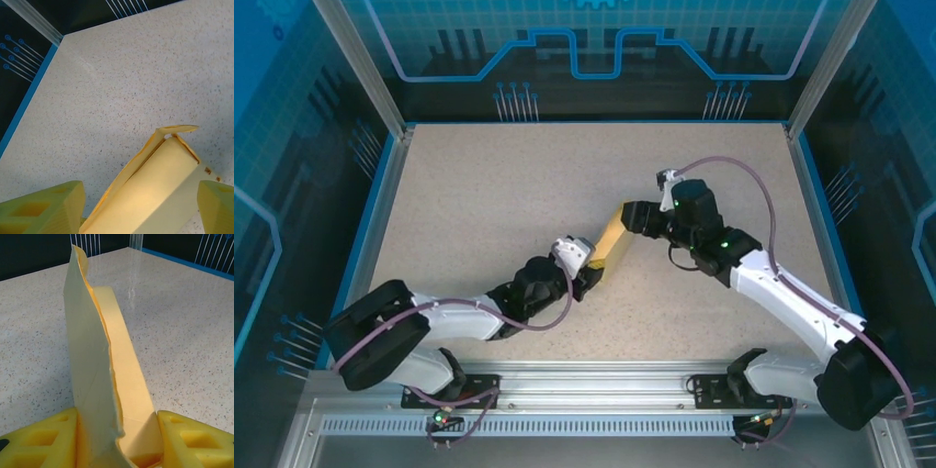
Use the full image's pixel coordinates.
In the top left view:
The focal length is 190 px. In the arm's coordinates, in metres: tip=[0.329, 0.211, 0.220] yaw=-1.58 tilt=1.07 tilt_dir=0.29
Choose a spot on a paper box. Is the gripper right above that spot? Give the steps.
Paper box: at (151, 195)
Where the gripper would land: (215, 215)
Error right in the picture ≈ -0.029 m
Error up in the picture ≈ 0.010 m
Picture right, in the arm's axes = (cos(yaw), sin(yaw)) = (cos(-1.58), sin(-1.58)) = (-0.009, -1.000)
Picture up, in the arm's axes = (-sin(yaw), cos(yaw)) = (1.000, -0.009)
Move = error right · picture right + error up · picture up = -0.029 · (-0.009, -1.000) + 0.010 · (1.000, -0.009) = (0.010, 0.029) m
Target = tip + move = (0.329, 0.211) + (0.010, 0.029) = (0.339, 0.240) m
Length of the move = √(0.010² + 0.029²) = 0.031 m
Lined up (within 0.02 m)? 0.031 ≥ 0.02, so no
